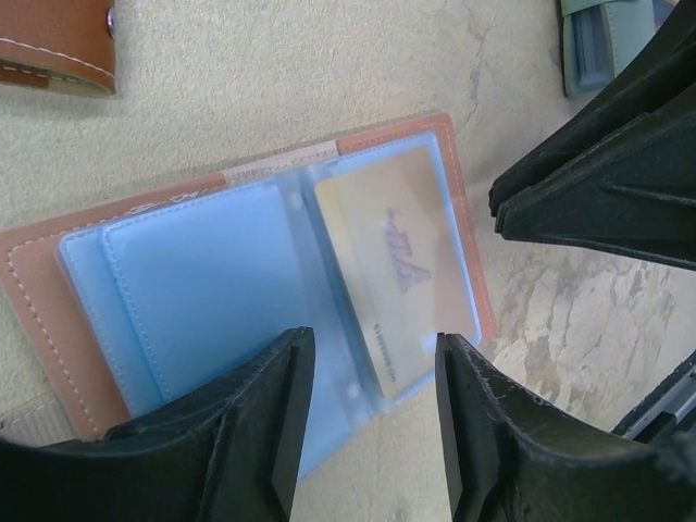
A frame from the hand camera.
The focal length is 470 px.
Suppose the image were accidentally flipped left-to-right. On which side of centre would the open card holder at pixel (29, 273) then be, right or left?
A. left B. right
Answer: B.
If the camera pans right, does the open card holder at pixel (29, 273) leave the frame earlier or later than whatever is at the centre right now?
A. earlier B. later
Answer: A.
